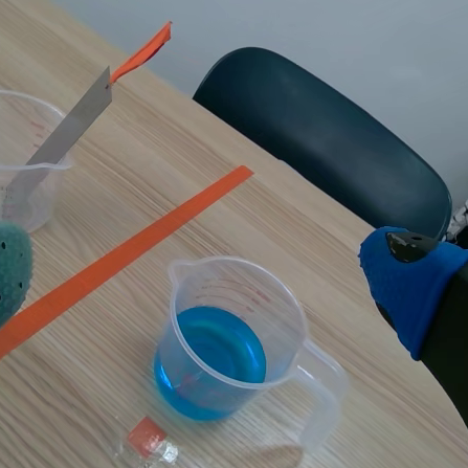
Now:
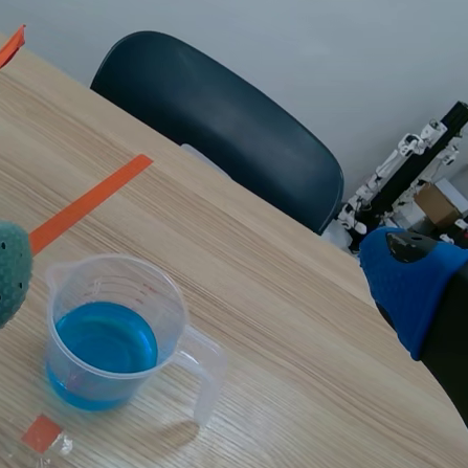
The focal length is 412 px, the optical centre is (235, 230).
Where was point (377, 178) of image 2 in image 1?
[466, 211]
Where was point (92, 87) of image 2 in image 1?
[195, 98]
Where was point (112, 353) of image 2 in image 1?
[217, 361]
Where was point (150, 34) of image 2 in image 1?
[254, 50]
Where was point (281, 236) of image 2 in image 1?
hidden
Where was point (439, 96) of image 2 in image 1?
out of view
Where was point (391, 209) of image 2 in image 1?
out of view
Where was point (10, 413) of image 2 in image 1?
[117, 410]
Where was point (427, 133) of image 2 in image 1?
out of view
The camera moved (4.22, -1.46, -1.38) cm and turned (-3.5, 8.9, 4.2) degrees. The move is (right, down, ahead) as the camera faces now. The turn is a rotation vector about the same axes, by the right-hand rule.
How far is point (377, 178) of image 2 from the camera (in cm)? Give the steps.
Match in image 1: (466, 211)
Lens distortion: small
With the camera's turn undone = (466, 211) rotated by (3.5, -8.9, -4.2) degrees = (386, 174)
Parallax in x = 386 - 377 = 9 px, too small to triangulate
Estimated depth ≈ 170.7 cm
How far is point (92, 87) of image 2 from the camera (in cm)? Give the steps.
Match in image 1: (195, 98)
Lens distortion: small
With the camera's turn undone = (195, 98) rotated by (3.5, -8.9, -4.2) degrees = (116, 71)
Parallax in x = 116 - 92 = 24 px
Pixels from centre = 116 - 235 = -119 px
Depth = (focal length × move right - pixels from centre × move ahead) / parallax = (412 × 4.22 - (-119) × (-1.38)) / 24 = (1738.64 - 164.22) / 24 = 1574.42 / 24 = 65.6 cm
